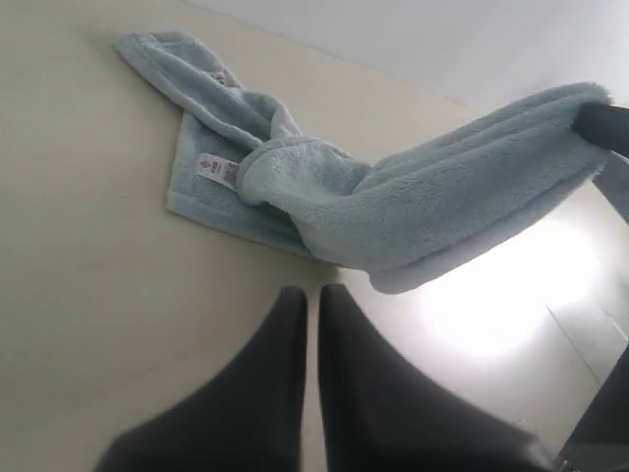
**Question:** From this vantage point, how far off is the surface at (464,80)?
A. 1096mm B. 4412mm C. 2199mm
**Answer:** A. 1096mm

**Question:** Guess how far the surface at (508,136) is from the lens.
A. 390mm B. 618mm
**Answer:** A. 390mm

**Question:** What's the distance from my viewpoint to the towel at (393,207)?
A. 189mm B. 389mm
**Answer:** B. 389mm

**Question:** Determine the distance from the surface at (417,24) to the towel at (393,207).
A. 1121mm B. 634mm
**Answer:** B. 634mm

